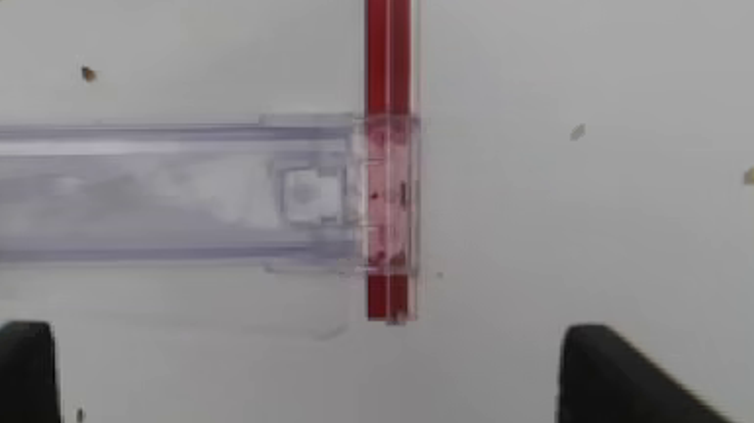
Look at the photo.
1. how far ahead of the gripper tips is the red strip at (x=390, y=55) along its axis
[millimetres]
Approx. 112 millimetres.
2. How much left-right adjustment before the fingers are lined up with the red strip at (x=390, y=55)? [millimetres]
19 millimetres to the right.
